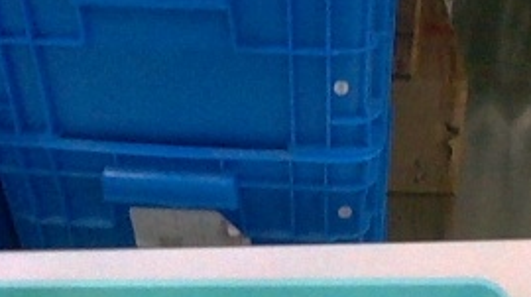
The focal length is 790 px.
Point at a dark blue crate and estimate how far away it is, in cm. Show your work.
Pixel: (73, 191)
Edges: (6, 191), (384, 191)
Apparent size = 384 - 6 = 378 px
True size ≈ 30.5 cm
Distance from the camera = focal length * true size / apparent size = 790 * 30.5 / 378 = 63.7 cm
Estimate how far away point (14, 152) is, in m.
0.614
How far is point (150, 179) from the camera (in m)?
0.602
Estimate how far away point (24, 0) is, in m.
0.548
